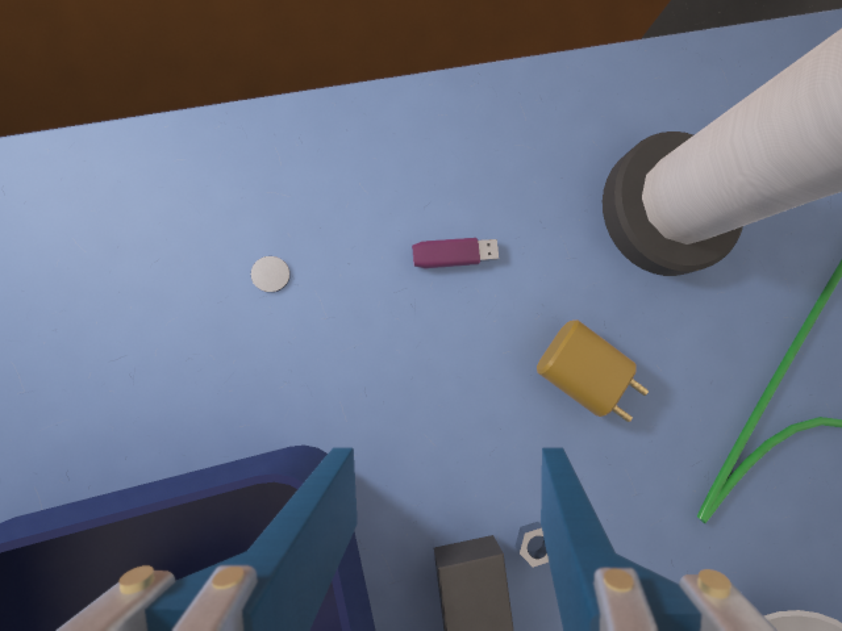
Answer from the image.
What depth does the camera see the plug near (454, 253) at in inches? -> 10.5 inches.
left or right of the gripper, the nut? -> Right.
Does the end effector need a leftward or rightward shift to align with the coin? -> Left.
how do i move the hand so it points straight at the box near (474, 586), left/right and up/down
Give it in inches. -> Right by 0.2 inches, down by 4.2 inches.
Say how far the tool tip is from the charger near (588, 370). Give it in inches. -> 5.9 inches.
How far ahead of the fingertips, along the approach axis, is the box in inches? -> 3.5 inches.
How far do you have to raise or lower the gripper, in its own frame, to point straight at the nut in inches? -> Down by 3.8 inches.
